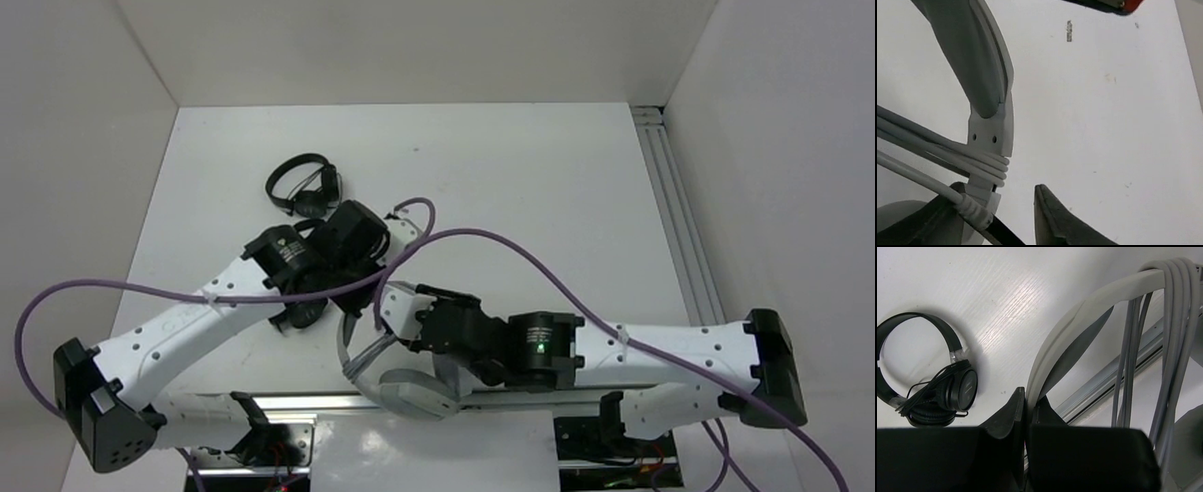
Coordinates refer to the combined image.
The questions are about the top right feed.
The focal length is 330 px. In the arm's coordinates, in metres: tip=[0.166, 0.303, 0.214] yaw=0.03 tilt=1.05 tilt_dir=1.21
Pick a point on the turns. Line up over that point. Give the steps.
Turns: pixel (988, 163)
Spot straight below the gripper: (973, 186)
Gap right in the image: about 0.005 m
Gap up in the image: about 0.012 m
Image right, in the arm's axes = (cos(yaw), sin(yaw)) = (cos(0.03), sin(0.03)) = (1.000, 0.030)
Image up, in the arm's axes = (-sin(yaw), cos(yaw)) = (-0.030, 1.000)
Move = gap right * image right + gap up * image up = 0.005 * (1.000, 0.030) + 0.012 * (-0.030, 1.000) = (0.005, 0.012) m
Goal = tip + move = (0.166, 0.303) + (0.005, 0.012) = (0.171, 0.315) m
Distance to move = sqrt(0.005^2 + 0.012^2) = 0.013 m
Already lined up (within 0.02 m)? 0.013 < 0.02, so yes
